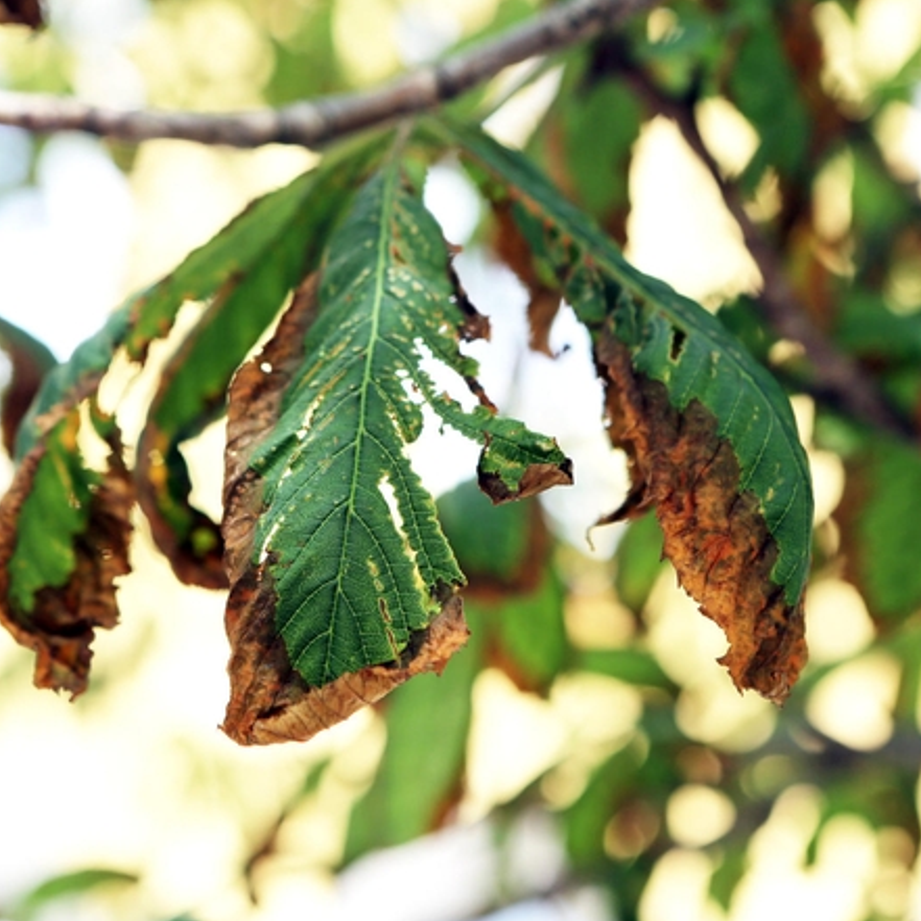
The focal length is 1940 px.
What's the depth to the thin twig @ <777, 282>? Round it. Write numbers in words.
seventy-four centimetres
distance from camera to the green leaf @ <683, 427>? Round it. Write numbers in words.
forty-four centimetres
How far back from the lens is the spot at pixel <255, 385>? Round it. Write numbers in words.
forty-six centimetres
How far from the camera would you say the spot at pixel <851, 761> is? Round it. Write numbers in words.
ninety-five centimetres
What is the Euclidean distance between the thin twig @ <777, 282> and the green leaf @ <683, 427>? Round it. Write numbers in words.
thirty-one centimetres
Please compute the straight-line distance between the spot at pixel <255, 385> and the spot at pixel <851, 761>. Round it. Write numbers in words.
fifty-eight centimetres
